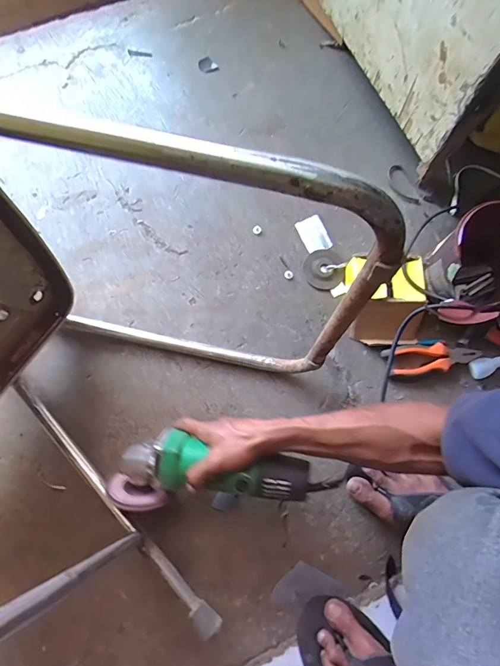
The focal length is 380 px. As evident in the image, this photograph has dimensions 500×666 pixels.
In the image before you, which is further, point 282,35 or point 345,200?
point 282,35

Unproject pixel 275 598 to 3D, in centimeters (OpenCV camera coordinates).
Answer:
(3.7, 38.7, 55.8)

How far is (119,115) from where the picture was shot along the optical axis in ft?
2.406

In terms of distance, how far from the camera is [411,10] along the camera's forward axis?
553 mm

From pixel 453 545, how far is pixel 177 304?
52.5 cm

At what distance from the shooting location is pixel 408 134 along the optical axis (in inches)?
27.16

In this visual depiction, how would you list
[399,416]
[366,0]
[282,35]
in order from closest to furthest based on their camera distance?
[399,416]
[366,0]
[282,35]

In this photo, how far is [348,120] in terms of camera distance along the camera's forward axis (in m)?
0.719

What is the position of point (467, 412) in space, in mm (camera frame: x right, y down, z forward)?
(211, 77, 372)

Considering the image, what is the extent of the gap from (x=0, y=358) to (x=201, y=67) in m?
0.661

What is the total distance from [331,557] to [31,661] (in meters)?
0.440

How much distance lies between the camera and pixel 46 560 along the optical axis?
1.806 ft

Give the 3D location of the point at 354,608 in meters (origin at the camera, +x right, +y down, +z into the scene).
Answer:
(0.149, 0.393, 0.545)

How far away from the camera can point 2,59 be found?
0.765 metres

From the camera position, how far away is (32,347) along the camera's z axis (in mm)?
598

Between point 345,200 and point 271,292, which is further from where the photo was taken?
point 271,292

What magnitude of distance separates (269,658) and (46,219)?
778 mm

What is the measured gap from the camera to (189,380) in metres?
0.626

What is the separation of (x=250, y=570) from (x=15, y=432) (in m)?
0.417

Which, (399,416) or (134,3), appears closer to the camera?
(399,416)

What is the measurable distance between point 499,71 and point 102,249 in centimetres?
64.6

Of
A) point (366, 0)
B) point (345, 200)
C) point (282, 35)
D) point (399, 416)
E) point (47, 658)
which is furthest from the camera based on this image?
point (282, 35)

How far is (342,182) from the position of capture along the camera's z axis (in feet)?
0.770
